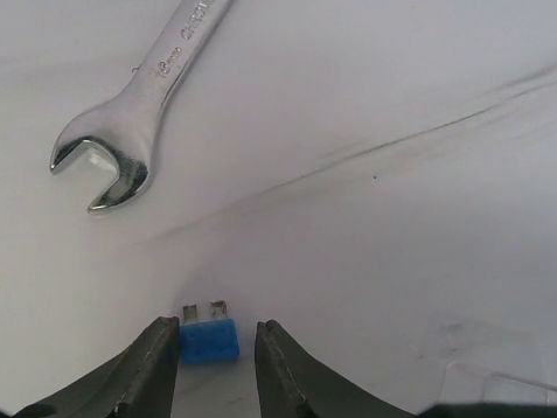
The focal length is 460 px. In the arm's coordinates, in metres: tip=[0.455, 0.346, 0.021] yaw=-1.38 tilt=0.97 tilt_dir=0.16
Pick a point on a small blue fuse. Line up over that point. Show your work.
Small blue fuse: at (208, 342)
Spot straight below the gripper: (207, 329)
Gap right in the image ≈ 0.000 m
Gap up in the image ≈ -0.004 m
Image right, in the arm's axes = (cos(yaw), sin(yaw)) = (cos(-1.38), sin(-1.38)) = (0.190, -0.982)
Image up, in the arm's axes = (-sin(yaw), cos(yaw)) = (0.982, 0.190)
Move = gap right × image right + gap up × image up = 0.000 × (0.190, -0.982) + (-0.004) × (0.982, 0.190) = (-0.004, -0.001) m
New position = tip + move = (0.455, 0.346) + (-0.004, -0.001) = (0.451, 0.345) m
Length of the move = √((-0.004)² + (-0.001)²) = 0.004 m
Already lined up (within 0.02 m)? 0.004 < 0.02, so yes
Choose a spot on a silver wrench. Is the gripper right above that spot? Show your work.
Silver wrench: at (141, 108)
Spot straight below the gripper: (207, 329)
Gap right in the image ≈ -0.021 m
Gap up in the image ≈ 0.073 m
Image right, in the arm's axes = (cos(yaw), sin(yaw)) = (cos(-1.38), sin(-1.38)) = (0.190, -0.982)
Image up, in the arm's axes = (-sin(yaw), cos(yaw)) = (0.982, 0.190)
Move = gap right × image right + gap up × image up = -0.021 × (0.190, -0.982) + 0.073 × (0.982, 0.190) = (0.068, 0.034) m
New position = tip + move = (0.455, 0.346) + (0.068, 0.034) = (0.523, 0.380) m
Length of the move = √(0.068² + 0.034²) = 0.076 m
Lined up (within 0.02 m)? 0.076 ≥ 0.02, so no
